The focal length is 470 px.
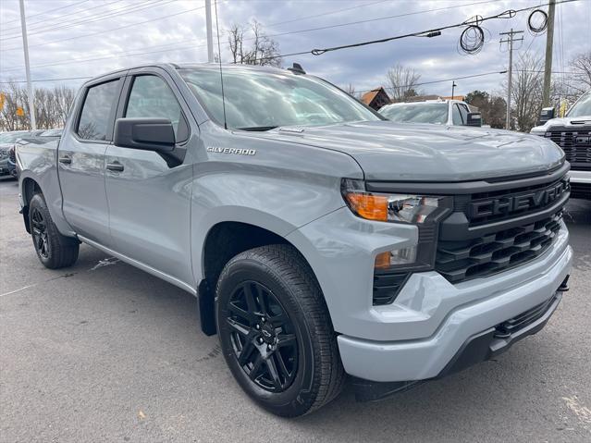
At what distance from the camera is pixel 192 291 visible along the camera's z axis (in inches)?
116

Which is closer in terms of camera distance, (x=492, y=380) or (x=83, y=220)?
(x=492, y=380)

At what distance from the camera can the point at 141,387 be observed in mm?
2788

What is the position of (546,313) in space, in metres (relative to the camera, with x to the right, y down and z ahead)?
(1.28, 0.47, 2.42)

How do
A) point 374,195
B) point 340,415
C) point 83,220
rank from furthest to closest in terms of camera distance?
point 83,220
point 340,415
point 374,195

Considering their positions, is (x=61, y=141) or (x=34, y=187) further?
(x=34, y=187)

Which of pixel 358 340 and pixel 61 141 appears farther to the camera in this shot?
pixel 61 141

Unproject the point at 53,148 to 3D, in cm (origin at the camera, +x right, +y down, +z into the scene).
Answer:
(-228, -69, 448)

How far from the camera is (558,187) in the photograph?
2493 millimetres

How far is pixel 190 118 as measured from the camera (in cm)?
286

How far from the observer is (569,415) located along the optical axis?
2.42 m

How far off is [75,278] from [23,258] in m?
1.36

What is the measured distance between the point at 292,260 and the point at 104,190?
2067 mm

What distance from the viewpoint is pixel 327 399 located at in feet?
7.34

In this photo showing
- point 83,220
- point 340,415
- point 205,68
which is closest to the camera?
point 340,415

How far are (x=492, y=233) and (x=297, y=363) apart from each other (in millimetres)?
1072

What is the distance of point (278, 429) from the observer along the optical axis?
93.6 inches

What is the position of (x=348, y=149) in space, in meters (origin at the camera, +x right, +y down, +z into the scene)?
(0.23, -0.32, 2.08)

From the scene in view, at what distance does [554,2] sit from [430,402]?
19.3 m

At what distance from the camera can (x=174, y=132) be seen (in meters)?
2.85

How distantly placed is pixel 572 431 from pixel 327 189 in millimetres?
1689

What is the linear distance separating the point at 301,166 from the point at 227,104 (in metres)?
1.03

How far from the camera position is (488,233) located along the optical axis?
2013 millimetres
